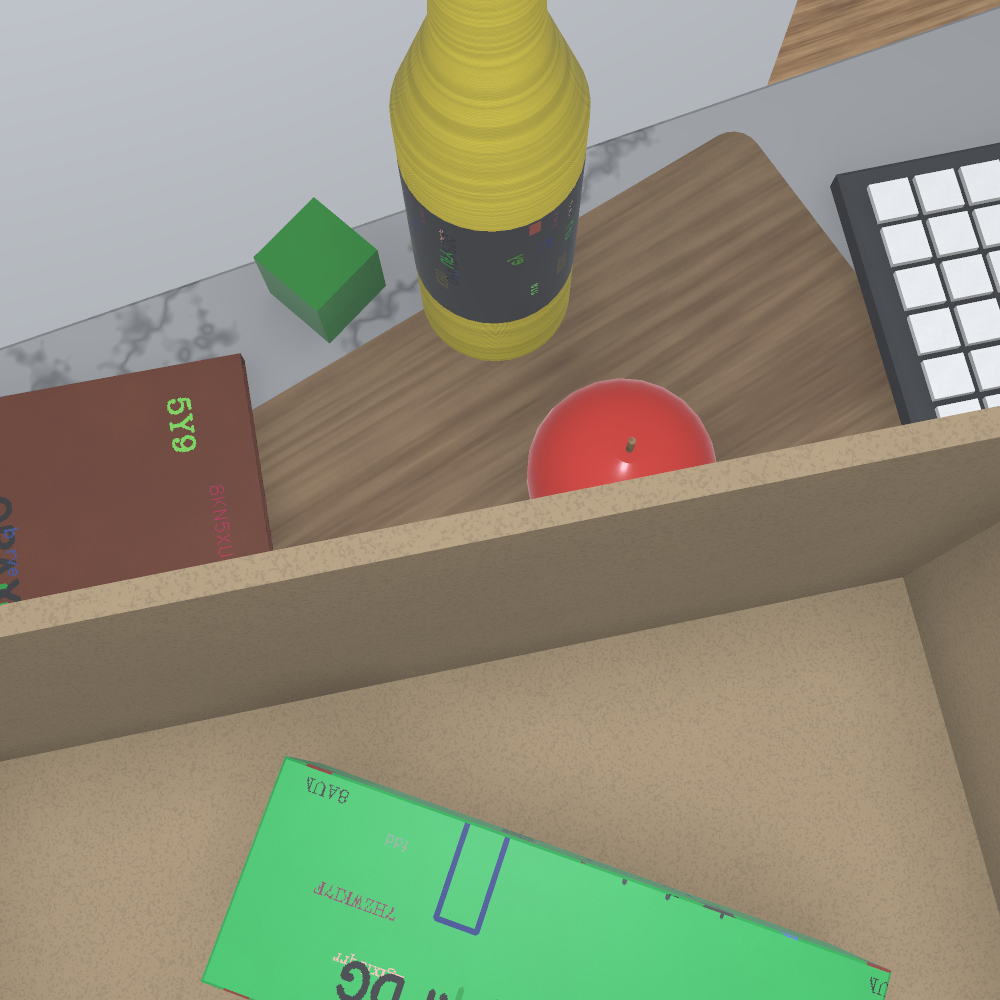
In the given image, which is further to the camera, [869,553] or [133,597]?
[869,553]

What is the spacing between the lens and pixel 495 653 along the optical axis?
440 millimetres

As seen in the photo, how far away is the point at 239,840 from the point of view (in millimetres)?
446

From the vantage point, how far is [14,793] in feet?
1.479

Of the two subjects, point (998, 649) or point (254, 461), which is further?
point (254, 461)

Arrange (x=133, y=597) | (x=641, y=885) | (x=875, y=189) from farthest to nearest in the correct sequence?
(x=875, y=189) → (x=641, y=885) → (x=133, y=597)

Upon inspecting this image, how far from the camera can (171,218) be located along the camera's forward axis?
3.146 ft

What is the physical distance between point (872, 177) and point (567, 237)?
0.510 ft

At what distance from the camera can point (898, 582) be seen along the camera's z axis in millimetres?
467

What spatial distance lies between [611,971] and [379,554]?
0.182 meters

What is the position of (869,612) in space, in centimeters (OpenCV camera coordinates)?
(13.9, 4.2, 46.4)

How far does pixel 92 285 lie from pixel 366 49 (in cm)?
32.2

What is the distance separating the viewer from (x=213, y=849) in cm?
44.5

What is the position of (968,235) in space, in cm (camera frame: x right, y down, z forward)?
(18.5, -10.4, 48.6)

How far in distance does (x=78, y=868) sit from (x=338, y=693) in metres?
0.111

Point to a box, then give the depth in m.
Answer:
(482,915), 0.369 m

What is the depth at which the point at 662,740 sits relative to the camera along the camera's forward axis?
1.487 feet

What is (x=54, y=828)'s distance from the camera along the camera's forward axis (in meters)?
0.448
